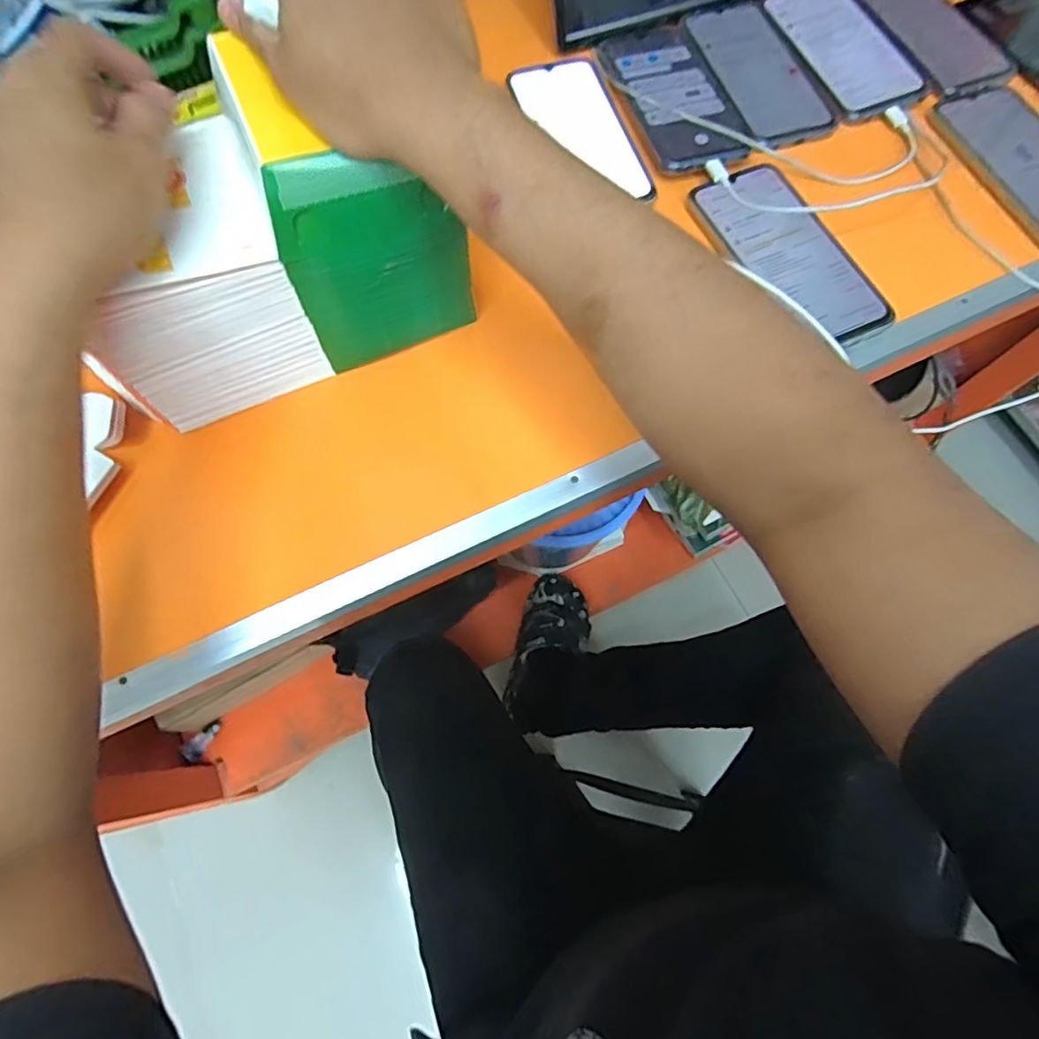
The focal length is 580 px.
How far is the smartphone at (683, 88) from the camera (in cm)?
48.9
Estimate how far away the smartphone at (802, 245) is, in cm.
43.2
